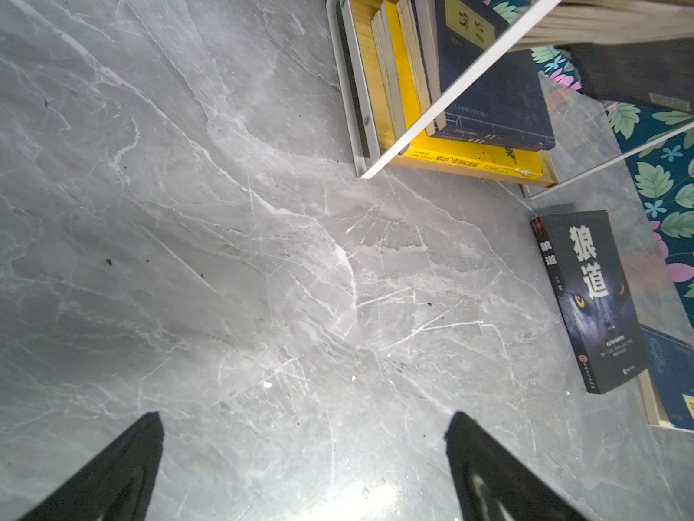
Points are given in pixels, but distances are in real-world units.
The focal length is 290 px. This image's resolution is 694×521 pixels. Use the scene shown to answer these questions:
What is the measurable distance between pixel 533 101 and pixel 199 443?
1.404ft

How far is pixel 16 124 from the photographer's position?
151 millimetres

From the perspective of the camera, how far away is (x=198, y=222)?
196mm

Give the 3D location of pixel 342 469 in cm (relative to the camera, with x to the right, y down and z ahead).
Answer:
(-0.4, 13.9, 20.7)

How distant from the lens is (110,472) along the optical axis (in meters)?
0.062

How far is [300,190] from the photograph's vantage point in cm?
24.9

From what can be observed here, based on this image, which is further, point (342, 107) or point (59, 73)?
point (342, 107)

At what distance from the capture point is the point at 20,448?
0.396 feet

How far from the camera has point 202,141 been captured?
21.3cm

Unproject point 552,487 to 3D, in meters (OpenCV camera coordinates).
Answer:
(0.200, 0.210, 0.318)

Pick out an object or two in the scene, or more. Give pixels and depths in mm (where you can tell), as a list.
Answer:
- wolf-eye book [591,298]: 431 mm
- yellow-labelled navy book [686,387]

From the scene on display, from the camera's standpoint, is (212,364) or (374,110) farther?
(374,110)

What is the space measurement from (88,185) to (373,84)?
0.243 meters

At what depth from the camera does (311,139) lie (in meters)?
0.270

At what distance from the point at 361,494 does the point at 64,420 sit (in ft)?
0.633

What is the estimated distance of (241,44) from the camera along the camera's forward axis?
0.257 meters

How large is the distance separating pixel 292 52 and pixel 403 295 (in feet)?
0.814

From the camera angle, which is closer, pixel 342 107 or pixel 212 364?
pixel 212 364
